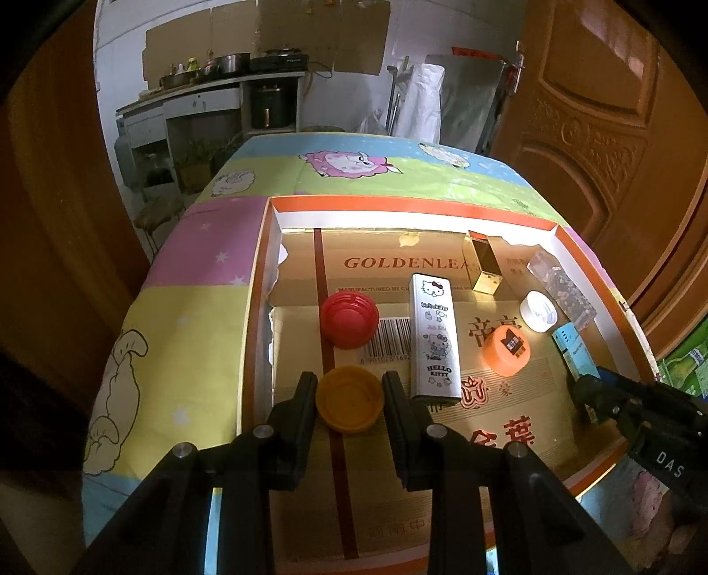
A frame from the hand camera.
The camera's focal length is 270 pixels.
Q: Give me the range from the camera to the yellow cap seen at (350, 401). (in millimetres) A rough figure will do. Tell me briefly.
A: About 117 millimeters.
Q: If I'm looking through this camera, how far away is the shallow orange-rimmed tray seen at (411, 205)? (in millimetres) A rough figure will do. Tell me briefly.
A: 207 millimeters from the camera.
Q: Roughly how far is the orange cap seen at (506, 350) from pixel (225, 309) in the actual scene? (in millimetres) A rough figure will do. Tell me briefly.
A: approx 172 millimeters
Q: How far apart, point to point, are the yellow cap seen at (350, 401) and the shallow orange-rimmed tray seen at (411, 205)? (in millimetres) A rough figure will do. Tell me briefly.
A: Roughly 162 millimeters.
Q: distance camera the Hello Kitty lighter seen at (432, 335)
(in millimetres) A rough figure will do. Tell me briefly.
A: Roughly 139 millimeters from the viewpoint.
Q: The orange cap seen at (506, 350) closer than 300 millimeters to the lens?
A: yep
